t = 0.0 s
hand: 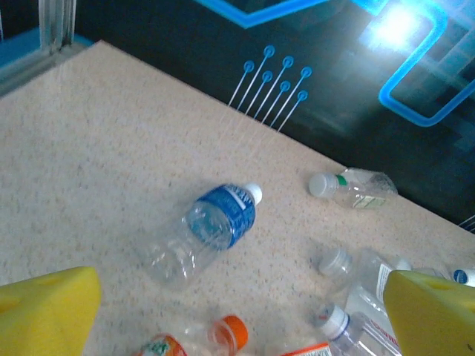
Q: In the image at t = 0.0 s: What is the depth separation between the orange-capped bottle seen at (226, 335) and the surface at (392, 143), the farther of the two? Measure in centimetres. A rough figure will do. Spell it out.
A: Thirty-two centimetres.
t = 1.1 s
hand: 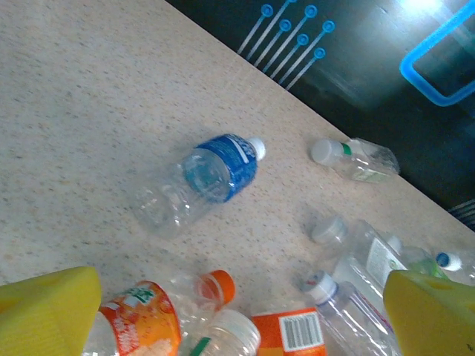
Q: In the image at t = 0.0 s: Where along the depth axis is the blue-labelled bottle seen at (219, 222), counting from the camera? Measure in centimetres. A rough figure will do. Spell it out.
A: Twenty-eight centimetres.
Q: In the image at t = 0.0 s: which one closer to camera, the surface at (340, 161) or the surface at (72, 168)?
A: The surface at (72, 168).
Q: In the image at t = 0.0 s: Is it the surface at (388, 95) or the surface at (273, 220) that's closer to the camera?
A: The surface at (273, 220).
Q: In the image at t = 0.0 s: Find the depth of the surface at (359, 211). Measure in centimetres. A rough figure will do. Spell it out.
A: Fifty-two centimetres.
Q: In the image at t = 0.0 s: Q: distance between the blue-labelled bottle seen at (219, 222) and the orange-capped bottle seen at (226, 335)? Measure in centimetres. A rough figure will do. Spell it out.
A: Ten centimetres.
